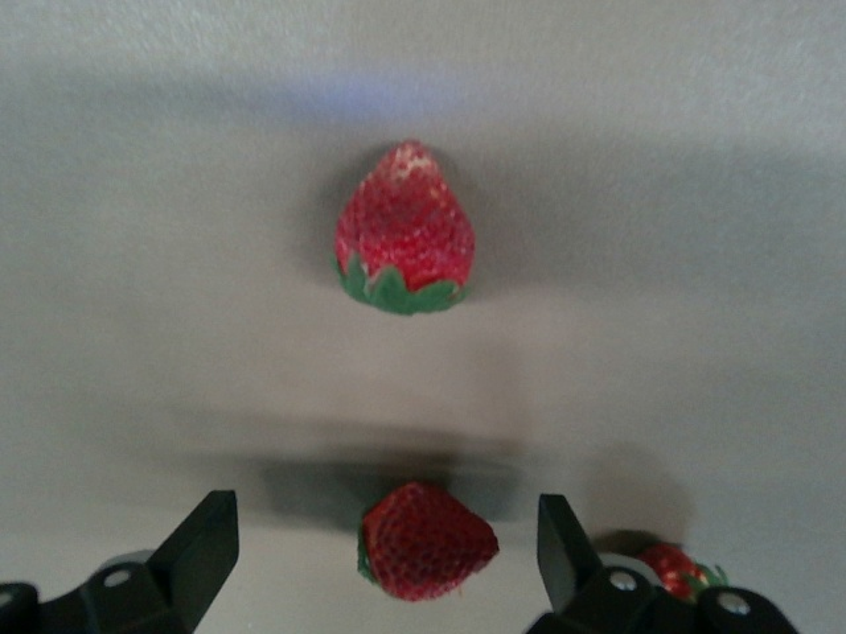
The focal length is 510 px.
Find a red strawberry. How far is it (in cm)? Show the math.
Pixel: (424, 542)
Opposite edges: (371, 508), (464, 578)
Apparent span = sqrt((464 - 371)^2 + (578 - 508)^2) = 116 px
Actual span: about 3.2 cm
Depth = focal length * actual span / apparent span = 510 * 3.2 / 116 = 14.1 cm
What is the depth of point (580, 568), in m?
0.114
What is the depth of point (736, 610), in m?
0.093
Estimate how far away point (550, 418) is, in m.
0.146
